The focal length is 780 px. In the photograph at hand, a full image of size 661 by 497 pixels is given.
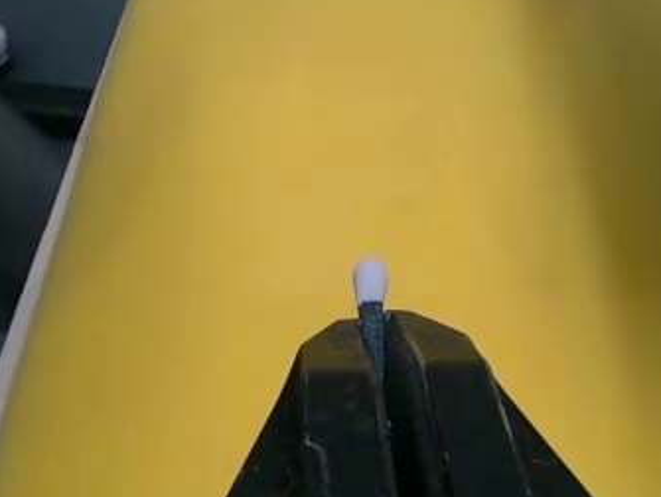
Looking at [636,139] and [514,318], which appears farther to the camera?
[636,139]

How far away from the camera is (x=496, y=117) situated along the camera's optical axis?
19.1 centimetres

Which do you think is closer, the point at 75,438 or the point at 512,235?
the point at 75,438

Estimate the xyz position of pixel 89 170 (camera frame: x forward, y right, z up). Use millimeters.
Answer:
(167, -52, 17)

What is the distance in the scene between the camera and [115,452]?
0.457 feet

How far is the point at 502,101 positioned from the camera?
7.63 inches

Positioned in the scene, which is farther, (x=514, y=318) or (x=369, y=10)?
(x=369, y=10)

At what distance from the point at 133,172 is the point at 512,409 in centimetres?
11.6

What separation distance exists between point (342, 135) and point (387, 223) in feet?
0.08

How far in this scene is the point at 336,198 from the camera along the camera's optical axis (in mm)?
173

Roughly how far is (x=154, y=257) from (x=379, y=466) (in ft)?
0.34

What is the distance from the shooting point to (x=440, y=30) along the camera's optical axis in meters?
0.20

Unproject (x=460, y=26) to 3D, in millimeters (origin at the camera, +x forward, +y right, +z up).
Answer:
(205, 34, 58)

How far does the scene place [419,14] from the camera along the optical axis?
0.671ft

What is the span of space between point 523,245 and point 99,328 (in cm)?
9.3

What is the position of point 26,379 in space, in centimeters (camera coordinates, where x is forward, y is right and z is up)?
(14.4, -5.7, -2.5)

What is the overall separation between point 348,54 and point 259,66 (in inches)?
0.90

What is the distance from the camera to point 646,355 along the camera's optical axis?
0.17 m

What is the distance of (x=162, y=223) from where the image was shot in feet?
0.54

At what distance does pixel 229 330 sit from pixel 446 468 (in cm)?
9.3

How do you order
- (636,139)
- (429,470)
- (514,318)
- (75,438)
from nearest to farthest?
(429,470), (75,438), (514,318), (636,139)

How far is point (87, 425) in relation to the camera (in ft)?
0.46

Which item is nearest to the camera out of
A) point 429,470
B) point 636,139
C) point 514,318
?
point 429,470
